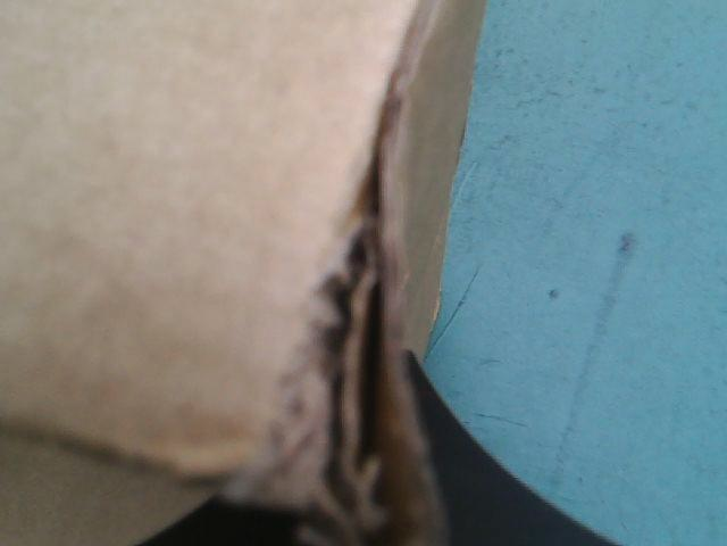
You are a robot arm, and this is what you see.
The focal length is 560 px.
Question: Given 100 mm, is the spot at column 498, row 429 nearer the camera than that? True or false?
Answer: false

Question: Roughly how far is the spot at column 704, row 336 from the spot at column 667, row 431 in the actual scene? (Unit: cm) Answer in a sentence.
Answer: The distance separating the spot at column 704, row 336 and the spot at column 667, row 431 is roughly 4.0 cm.

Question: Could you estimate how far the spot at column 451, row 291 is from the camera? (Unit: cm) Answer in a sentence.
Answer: From where the picture was taken, the spot at column 451, row 291 is about 23.4 cm away.

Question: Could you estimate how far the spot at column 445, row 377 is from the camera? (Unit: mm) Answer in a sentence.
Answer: The range from the camera to the spot at column 445, row 377 is 222 mm.

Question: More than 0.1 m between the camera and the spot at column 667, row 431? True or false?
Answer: true

